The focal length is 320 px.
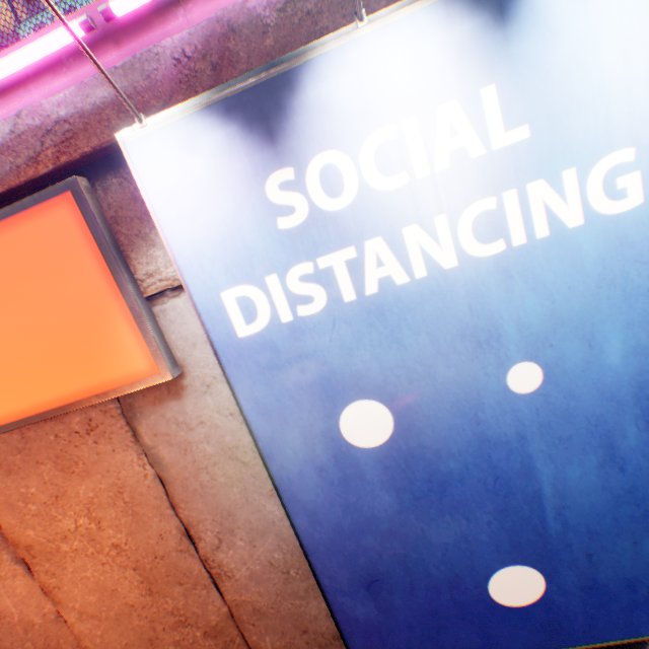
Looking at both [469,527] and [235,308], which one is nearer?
[235,308]

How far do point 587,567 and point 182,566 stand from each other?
3645 millimetres

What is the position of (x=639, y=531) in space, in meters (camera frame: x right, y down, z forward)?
(2.10, 1.39, 2.17)

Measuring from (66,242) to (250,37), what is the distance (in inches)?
77.7

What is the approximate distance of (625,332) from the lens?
185cm

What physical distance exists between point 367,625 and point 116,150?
409 cm

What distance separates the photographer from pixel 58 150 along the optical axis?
7.45ft

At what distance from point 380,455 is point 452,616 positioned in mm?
1503

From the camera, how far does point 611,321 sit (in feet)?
6.03

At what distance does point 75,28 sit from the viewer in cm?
235

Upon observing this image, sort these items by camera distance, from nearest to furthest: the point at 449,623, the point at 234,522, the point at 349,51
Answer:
the point at 349,51 < the point at 449,623 < the point at 234,522

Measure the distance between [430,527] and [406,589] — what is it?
0.60 metres

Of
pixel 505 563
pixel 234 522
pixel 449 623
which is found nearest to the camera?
pixel 505 563

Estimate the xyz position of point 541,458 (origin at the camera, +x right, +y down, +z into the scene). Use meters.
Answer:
(1.39, 0.86, 2.08)

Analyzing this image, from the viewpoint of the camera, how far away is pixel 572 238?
5.72ft

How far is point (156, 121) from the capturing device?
1.77 meters

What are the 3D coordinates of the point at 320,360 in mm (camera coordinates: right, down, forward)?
(-22, 224, 2021)

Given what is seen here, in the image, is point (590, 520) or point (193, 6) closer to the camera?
point (590, 520)

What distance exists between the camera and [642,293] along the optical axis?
1.79 meters

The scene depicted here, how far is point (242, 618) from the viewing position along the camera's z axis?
3568 millimetres

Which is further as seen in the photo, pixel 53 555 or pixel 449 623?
pixel 53 555

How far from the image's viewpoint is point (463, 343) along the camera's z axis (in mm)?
1930

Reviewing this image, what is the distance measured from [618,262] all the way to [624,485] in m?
1.45
